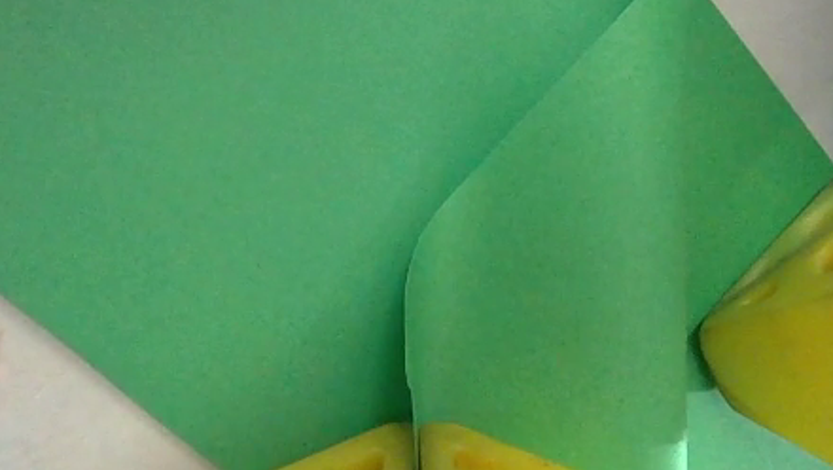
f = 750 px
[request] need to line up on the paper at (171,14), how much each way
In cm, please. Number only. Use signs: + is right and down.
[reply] -3.0, -5.2
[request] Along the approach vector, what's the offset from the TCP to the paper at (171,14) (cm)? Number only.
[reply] 1.9
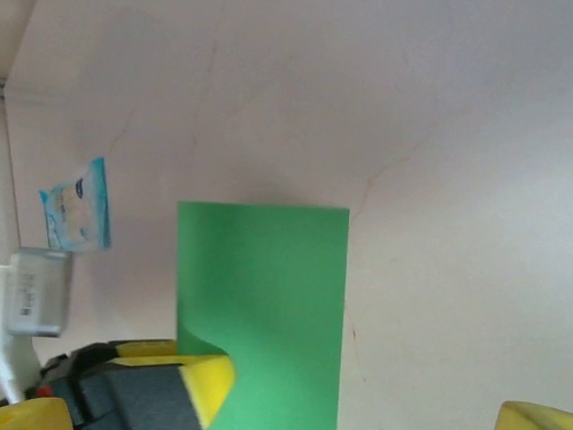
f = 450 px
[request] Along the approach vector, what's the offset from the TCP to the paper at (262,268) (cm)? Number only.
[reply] 15.3
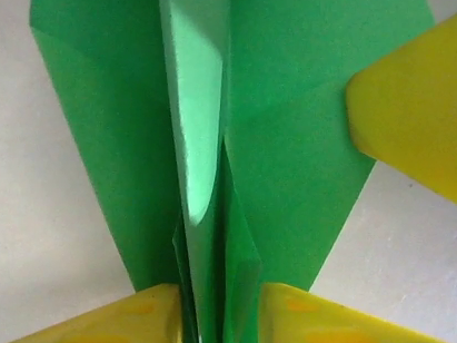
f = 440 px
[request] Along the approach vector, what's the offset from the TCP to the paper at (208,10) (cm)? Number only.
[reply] 0.8
